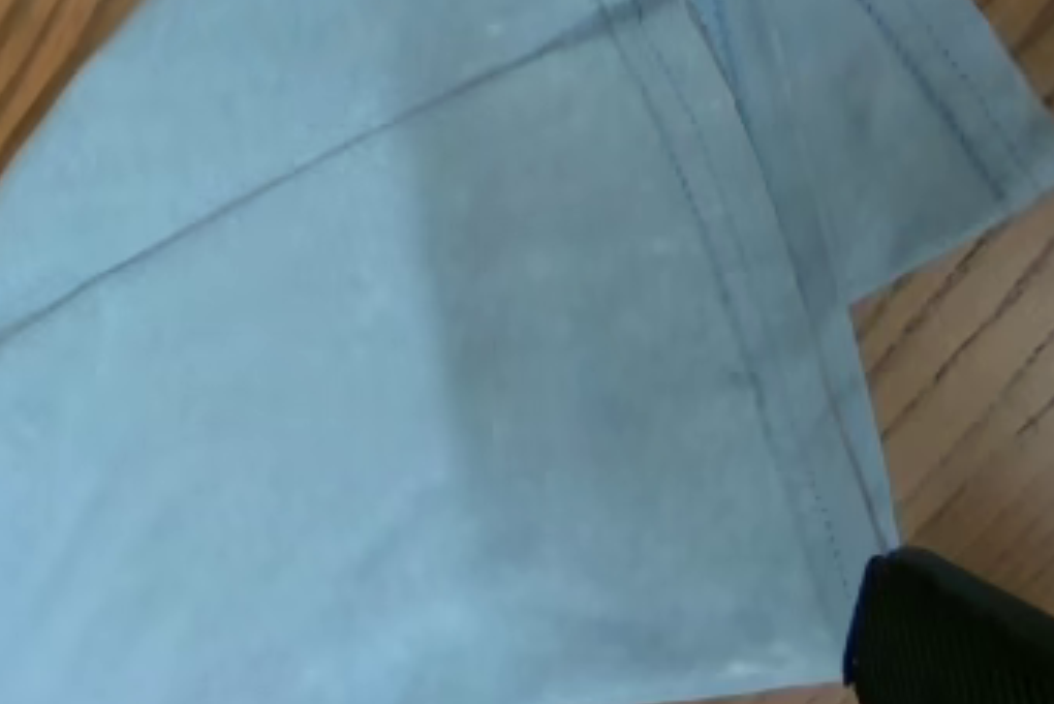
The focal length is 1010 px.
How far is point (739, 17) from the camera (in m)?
0.202
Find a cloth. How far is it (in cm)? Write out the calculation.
Pixel: (354, 454)
Edge pixels: (96, 60), (835, 669)
Apparent size = √((835 − 96)² + (669 − 60)²) = 958 px
Actual size ≈ 22.5 cm
Depth = focal length × actual size ÷ apparent size = 1010 × 22.5 ÷ 958 = 23.7 cm
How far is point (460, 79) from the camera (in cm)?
21.7
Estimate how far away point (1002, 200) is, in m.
0.200
